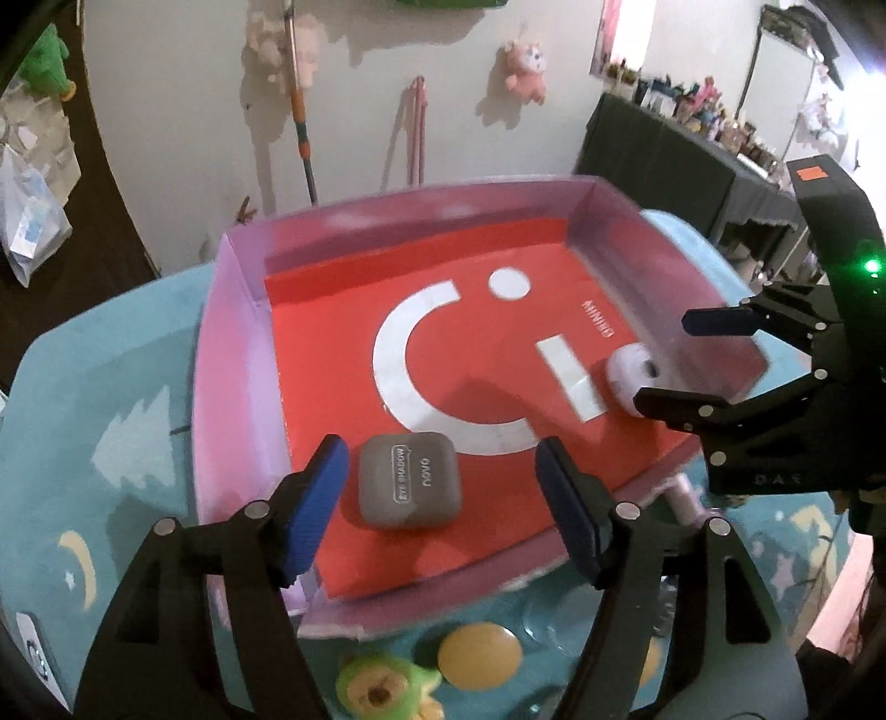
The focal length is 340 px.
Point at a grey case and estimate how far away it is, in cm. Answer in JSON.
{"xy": [410, 483], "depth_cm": 15.0}
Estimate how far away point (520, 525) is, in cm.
15.7
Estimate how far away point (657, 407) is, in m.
0.148
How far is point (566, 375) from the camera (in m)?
0.216
